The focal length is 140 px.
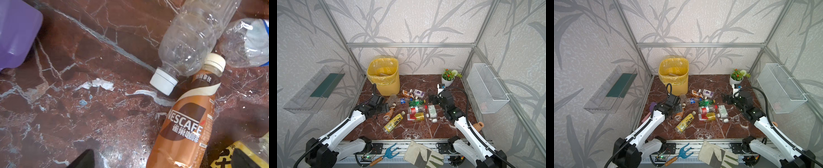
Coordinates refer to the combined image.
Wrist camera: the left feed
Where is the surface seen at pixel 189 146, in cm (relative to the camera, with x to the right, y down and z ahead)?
(6.0, 6.3, 15.1)

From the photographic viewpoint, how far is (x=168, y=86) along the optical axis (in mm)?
173

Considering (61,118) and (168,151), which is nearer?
(168,151)

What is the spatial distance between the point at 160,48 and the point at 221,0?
90mm

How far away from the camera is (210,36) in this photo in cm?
15.3

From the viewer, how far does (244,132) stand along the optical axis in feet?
0.646

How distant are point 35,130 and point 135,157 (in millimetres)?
145

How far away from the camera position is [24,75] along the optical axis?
24.1 cm

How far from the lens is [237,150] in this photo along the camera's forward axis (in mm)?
80

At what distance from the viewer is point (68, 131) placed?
23.2 centimetres

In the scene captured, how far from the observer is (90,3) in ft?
0.755

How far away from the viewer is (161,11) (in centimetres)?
21.5

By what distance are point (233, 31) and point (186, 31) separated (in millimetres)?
70

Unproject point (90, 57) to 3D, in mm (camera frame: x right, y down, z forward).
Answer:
(-61, -37, 229)

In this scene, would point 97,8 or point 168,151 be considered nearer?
point 168,151

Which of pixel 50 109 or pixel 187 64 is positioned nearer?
pixel 187 64

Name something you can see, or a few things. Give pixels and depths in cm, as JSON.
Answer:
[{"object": "brown Nescafe bottle", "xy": [185, 137], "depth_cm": 15.4}]

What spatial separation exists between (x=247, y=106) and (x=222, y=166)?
0.313 feet
